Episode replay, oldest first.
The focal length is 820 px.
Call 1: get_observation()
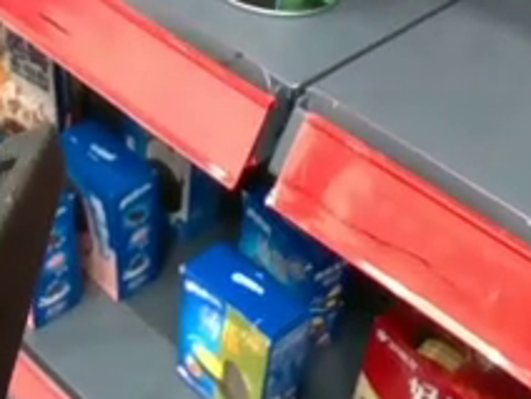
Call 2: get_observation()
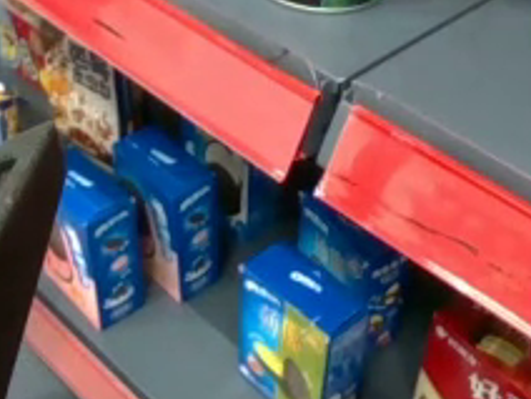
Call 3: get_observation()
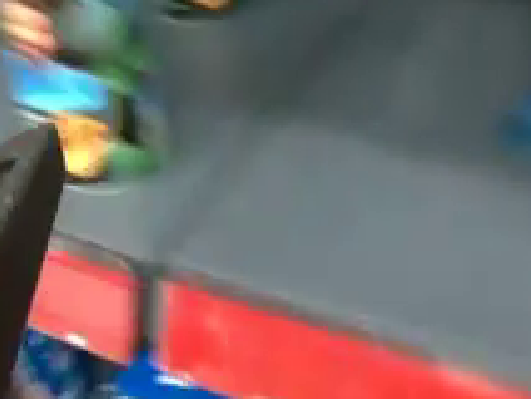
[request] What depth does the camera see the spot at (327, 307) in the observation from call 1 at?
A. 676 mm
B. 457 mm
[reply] A. 676 mm
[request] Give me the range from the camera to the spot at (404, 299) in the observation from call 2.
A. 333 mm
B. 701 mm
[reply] B. 701 mm
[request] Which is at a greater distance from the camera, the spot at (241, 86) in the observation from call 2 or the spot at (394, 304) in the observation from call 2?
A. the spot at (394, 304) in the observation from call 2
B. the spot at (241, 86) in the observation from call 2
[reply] A. the spot at (394, 304) in the observation from call 2
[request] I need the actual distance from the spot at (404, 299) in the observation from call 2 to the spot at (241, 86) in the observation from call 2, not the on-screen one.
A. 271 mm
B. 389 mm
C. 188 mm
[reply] B. 389 mm
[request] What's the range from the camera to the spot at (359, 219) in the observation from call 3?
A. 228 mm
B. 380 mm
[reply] B. 380 mm
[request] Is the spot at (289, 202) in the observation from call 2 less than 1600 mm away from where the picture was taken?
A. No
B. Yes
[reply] B. Yes
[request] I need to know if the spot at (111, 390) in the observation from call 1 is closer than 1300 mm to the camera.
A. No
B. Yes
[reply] B. Yes
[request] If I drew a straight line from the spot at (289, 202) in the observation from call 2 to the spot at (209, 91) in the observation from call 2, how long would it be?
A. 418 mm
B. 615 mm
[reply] A. 418 mm
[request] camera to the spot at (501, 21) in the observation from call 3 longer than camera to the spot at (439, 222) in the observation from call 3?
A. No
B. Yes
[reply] B. Yes
